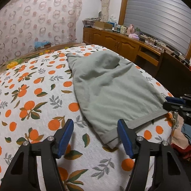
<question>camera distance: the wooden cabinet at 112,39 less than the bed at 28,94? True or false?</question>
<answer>False</answer>
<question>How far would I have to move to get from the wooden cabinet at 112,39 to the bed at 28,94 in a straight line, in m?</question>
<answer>Around 1.573 meters</answer>
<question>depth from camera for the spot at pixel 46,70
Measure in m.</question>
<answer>Around 0.232 meters</answer>
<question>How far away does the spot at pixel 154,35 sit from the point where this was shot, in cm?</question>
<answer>Around 107.2 centimeters</answer>
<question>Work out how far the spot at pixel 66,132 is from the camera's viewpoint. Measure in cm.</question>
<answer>Around 8.7 centimeters</answer>
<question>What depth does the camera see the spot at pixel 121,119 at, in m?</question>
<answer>Around 0.111 meters</answer>
